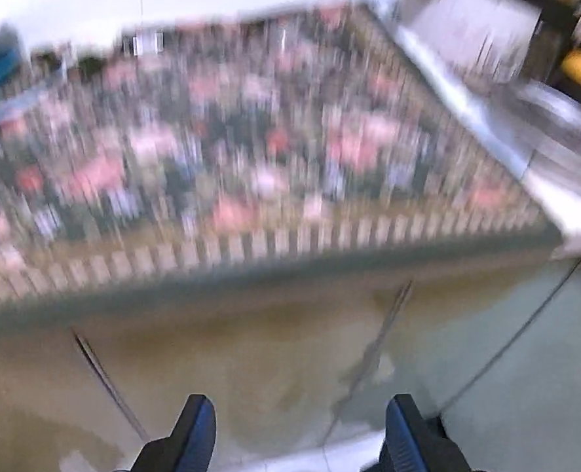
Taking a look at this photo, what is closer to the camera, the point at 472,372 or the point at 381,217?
the point at 381,217

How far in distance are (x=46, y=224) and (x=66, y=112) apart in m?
0.217

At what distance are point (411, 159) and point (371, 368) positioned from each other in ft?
0.948

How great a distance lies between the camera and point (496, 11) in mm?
470

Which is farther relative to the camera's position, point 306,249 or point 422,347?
point 422,347

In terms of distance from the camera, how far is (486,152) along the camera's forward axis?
454 millimetres

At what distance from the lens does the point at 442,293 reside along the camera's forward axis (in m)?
0.421

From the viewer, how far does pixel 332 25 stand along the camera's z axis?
2.164ft

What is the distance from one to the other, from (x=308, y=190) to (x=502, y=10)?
1.440ft

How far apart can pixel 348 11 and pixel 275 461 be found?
0.952 meters

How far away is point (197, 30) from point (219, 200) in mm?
463

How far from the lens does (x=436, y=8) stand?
511mm

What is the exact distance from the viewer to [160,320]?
0.284 metres

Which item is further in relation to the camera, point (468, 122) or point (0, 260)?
point (468, 122)

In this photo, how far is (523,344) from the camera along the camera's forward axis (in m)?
0.604

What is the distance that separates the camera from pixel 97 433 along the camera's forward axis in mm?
460

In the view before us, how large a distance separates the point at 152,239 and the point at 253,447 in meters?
0.550

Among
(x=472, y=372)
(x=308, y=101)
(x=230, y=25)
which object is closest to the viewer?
(x=308, y=101)

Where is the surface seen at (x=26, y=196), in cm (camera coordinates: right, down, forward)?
(-24.5, -4.7, 31.7)

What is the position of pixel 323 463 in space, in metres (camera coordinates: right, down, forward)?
(0.077, 0.528, 0.828)

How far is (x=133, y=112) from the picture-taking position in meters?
0.432

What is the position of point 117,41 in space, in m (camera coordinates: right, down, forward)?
(-0.279, -0.330, 0.563)

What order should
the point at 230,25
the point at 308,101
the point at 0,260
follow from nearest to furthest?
1. the point at 0,260
2. the point at 308,101
3. the point at 230,25
